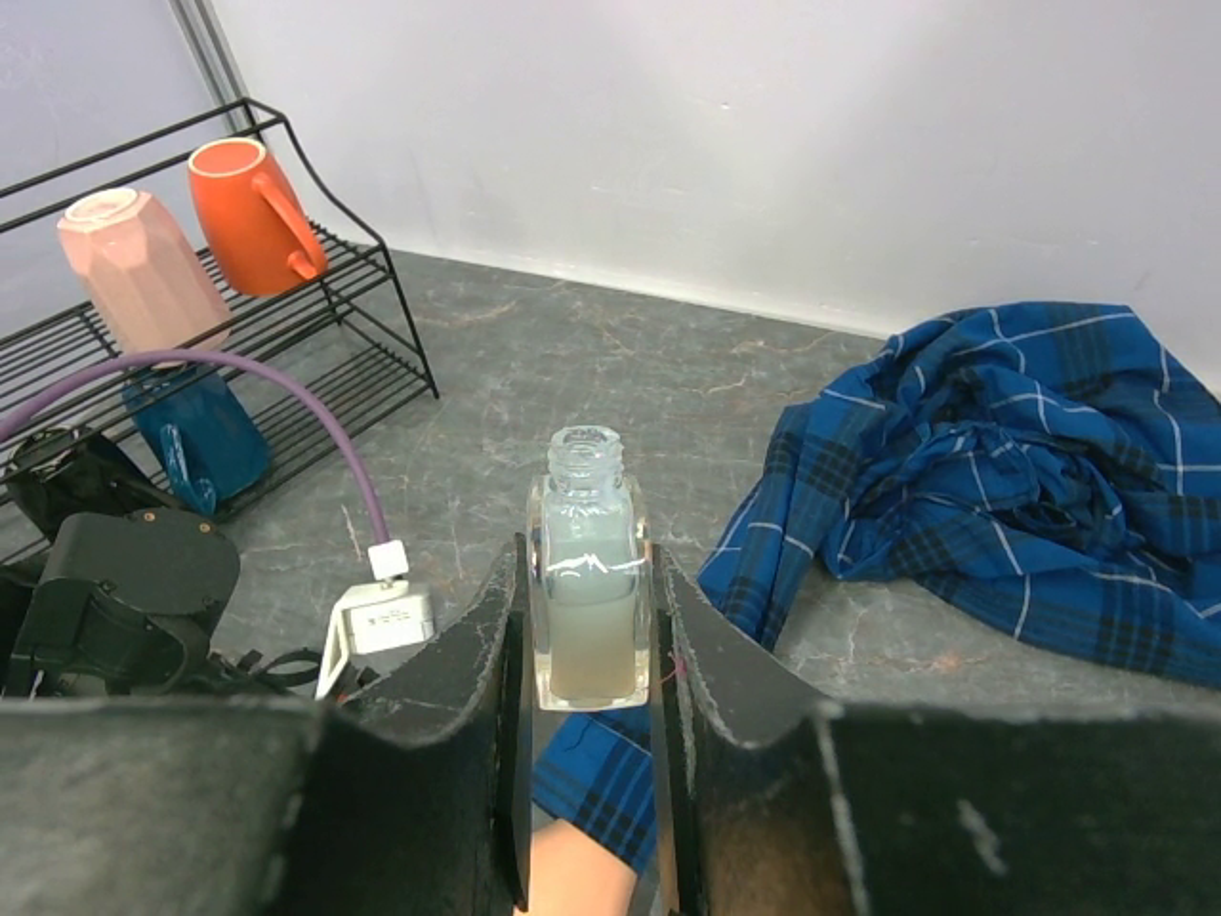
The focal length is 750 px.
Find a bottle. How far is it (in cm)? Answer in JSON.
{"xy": [592, 609], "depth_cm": 12.8}
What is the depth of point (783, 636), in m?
0.517
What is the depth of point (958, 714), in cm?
3.6
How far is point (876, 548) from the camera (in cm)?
52.1
